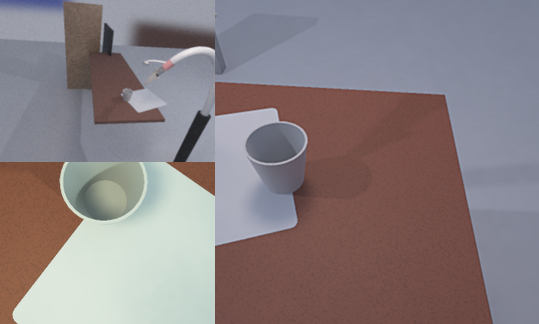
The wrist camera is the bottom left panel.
<question>Estimate how far from the lens the cup located at 103,182 is. Tell me briefly.</question>
<answer>It's 33.4 cm away.</answer>
<question>What distance is point 39,255 from the camera at? Tell me briefly.</question>
<answer>It's roughly 33.1 cm from the lens.</answer>
<question>camera to point 99,237 distance pls
Tell me briefly.</question>
<answer>Approximately 33.1 cm.</answer>
<question>At what distance from the camera does point 121,225 appear? Tell me briefly.</question>
<answer>Around 33.3 cm.</answer>
<question>Depth estimate for point 35,294, please. Tell me briefly.</question>
<answer>It's about 32.5 cm away.</answer>
